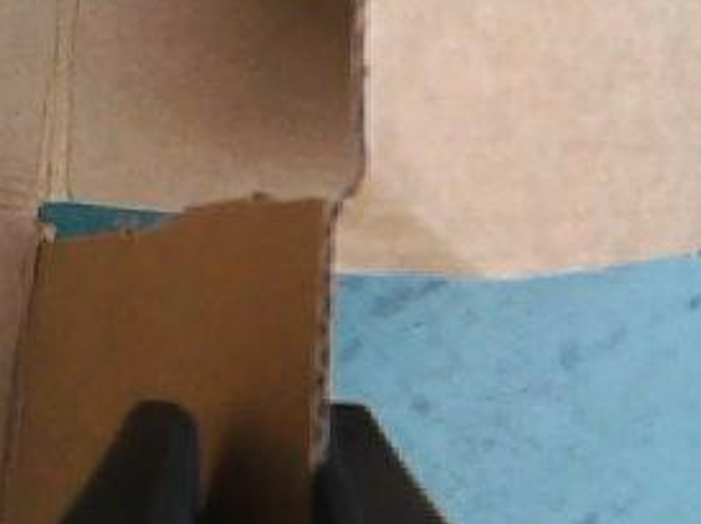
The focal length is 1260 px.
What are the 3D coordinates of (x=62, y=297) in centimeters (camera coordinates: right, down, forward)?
(-3.8, 0.5, 16.6)

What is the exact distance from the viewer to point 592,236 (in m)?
0.16

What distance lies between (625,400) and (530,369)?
1.7 cm

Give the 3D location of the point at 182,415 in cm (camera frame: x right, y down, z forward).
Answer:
(-1.5, 1.4, 11.6)

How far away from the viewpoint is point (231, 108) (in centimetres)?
18.5

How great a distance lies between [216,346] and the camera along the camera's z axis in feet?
0.39

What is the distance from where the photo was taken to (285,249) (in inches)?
4.20

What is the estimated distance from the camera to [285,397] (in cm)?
10.6

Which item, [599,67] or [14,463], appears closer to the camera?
[599,67]

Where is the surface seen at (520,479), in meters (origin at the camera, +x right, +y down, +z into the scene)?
(0.026, 0.034, 0.206)

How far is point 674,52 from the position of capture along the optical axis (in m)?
0.17

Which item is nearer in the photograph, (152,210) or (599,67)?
(599,67)

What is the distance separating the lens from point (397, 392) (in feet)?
0.65

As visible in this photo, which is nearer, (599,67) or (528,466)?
(599,67)

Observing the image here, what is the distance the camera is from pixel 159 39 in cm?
18.1

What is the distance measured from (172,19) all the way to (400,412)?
7.0cm

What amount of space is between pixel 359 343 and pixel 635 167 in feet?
0.17

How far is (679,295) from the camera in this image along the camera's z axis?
209 mm

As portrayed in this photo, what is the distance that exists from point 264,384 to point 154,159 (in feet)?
0.27

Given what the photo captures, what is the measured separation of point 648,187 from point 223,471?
8.1 centimetres
